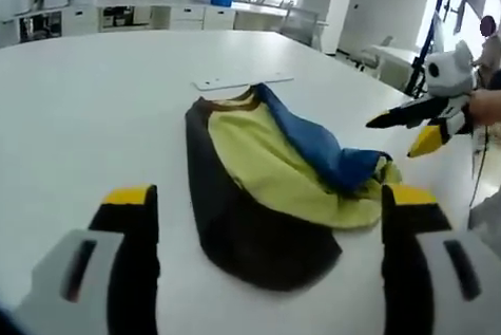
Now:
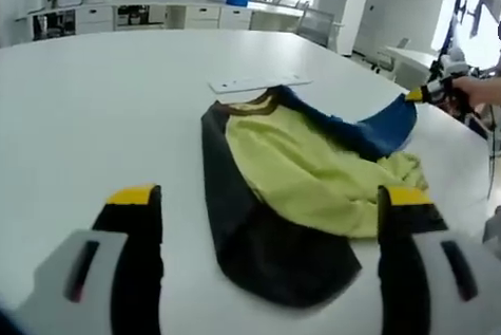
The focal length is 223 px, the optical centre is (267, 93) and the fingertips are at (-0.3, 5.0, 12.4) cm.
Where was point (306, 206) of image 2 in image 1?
[286, 196]
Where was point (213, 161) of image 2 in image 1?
[196, 154]
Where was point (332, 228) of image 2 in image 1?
[313, 217]
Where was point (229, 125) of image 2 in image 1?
[211, 120]
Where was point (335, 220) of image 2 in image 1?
[316, 210]
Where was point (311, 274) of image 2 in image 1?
[294, 259]
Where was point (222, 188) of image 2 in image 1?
[205, 180]
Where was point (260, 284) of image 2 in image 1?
[246, 270]
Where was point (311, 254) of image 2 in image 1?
[293, 241]
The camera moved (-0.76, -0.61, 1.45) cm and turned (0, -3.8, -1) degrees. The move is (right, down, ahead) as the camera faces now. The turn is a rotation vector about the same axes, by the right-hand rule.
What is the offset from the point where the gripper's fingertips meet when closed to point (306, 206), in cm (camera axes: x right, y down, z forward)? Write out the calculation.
Match in image 1: (286, 196)
Lens distortion: too large to triangulate
Depth by eye ≈ 21.5 cm
Right of the camera ≈ 4.2 cm
Down from the camera ≈ 12.2 cm
From the fingertips = (right, down, depth) − fingertips = (4.2, 12.2, 21.5) − (-0.3, 5.0, 12.4) = (4.5, 7.2, 9.1) cm
Would the fingertips close on that exact spot? no
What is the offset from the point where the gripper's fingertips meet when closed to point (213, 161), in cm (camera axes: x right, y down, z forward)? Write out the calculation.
Match in image 1: (196, 154)
Lens distortion: small
Corrected for the turn = (196, 154) rotated by (0, 3.8, 1) degrees = (211, 152)
Shift in y = 152 − 161 = -9 px, too small to triangulate
Depth by eye ≈ 27.2 cm
Right of the camera ≈ -7.0 cm
Down from the camera ≈ 8.7 cm
From the fingertips = (right, down, depth) − fingertips = (-7.0, 8.7, 27.2) − (-0.3, 5.0, 12.4) = (-6.7, 3.7, 14.8) cm
Would the fingertips close on that exact spot? no
